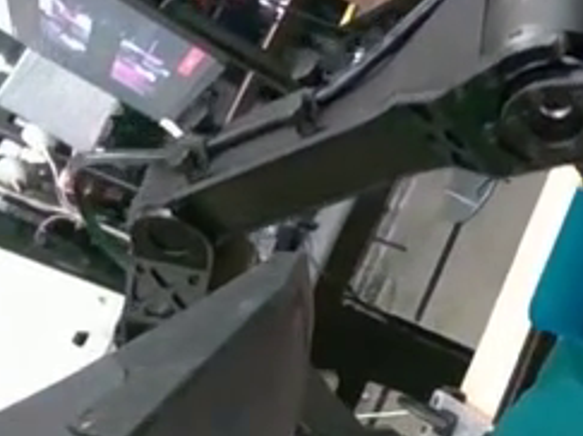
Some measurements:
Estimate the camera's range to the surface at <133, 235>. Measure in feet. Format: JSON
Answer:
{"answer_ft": 1.2}
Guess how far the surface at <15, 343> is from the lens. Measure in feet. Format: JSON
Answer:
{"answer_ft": 9.7}
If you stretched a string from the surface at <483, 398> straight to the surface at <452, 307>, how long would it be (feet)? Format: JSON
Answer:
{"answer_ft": 6.6}
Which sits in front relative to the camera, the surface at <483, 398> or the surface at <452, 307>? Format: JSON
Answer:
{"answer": "surface at <483, 398>"}
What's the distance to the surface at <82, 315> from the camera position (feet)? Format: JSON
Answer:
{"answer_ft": 9.8}
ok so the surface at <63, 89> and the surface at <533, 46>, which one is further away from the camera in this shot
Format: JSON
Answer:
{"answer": "surface at <63, 89>"}
